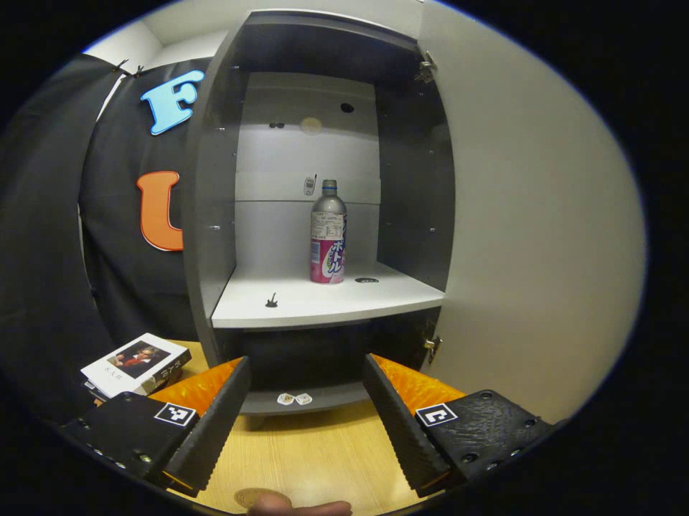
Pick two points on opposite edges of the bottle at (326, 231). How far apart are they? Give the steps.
True size ≈ 6.0 cm
Endpoints: (310, 231), (346, 231)
Size in the image = 346 - 310 = 36 px
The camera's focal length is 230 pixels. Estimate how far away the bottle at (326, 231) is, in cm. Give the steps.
Depth = focal length × true size / size in the image = 230 × 6.0 / 36 = 38.3 cm
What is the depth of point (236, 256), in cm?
49.1
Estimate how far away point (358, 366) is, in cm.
40.6
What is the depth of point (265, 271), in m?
0.452
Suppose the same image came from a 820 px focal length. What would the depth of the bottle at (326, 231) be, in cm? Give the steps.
Depth = focal length × true size / size in the image = 820 × 6.0 / 36 = 136.7 cm
